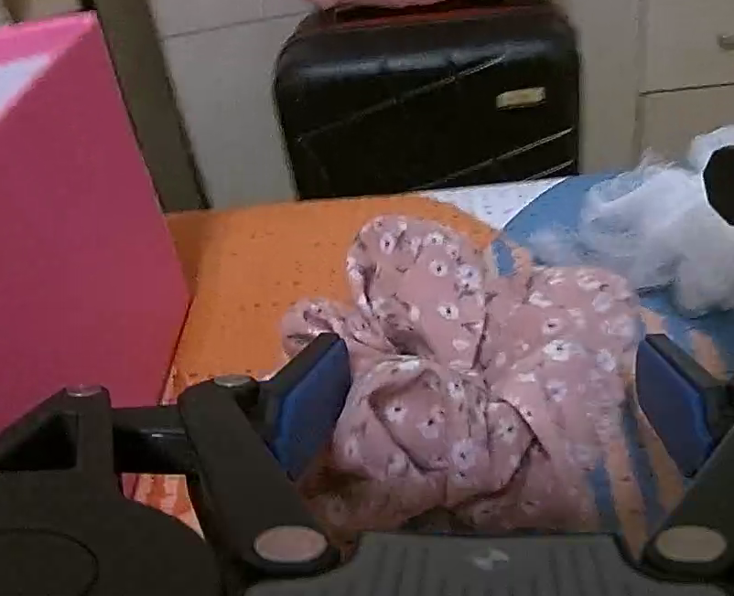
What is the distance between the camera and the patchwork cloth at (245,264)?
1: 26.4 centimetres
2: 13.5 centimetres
1
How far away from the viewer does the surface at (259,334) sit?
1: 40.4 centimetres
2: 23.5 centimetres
2
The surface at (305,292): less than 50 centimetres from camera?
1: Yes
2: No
1
